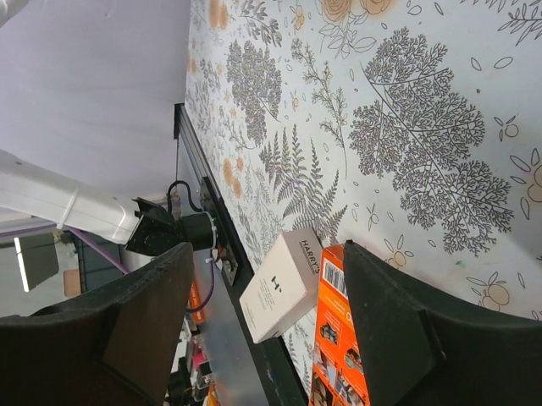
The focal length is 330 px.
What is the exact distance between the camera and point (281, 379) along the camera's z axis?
16.90 inches

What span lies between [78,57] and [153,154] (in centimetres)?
26.5

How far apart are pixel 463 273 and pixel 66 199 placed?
449 millimetres

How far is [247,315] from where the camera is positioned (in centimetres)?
39.1

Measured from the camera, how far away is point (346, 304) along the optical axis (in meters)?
0.23

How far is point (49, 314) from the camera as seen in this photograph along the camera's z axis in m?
0.07

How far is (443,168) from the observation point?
17.6 centimetres

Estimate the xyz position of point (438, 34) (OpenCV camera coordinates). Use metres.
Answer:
(0.085, -0.088, 0.167)

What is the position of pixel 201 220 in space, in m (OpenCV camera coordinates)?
(-0.113, 0.022, 0.545)

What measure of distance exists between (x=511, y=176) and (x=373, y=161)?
0.282 ft

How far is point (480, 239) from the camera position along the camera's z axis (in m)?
0.16

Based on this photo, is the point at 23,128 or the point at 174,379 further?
the point at 174,379

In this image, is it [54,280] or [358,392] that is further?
[54,280]

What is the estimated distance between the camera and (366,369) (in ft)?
0.38

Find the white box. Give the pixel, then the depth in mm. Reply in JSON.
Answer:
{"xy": [284, 283], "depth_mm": 291}

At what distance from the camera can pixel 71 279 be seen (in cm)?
234.0

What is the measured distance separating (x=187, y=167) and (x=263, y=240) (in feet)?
1.28

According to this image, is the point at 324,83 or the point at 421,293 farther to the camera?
the point at 324,83
